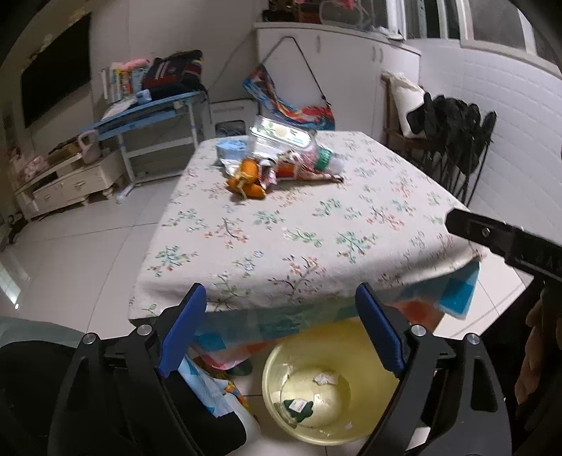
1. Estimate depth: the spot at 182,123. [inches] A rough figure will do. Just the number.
51
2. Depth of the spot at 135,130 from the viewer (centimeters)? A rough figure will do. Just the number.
124
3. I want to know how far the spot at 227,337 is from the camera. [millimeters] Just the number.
260
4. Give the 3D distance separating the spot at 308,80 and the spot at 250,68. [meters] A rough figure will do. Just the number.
0.42
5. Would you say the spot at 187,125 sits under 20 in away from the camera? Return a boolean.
False
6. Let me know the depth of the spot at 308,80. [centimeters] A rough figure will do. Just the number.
110
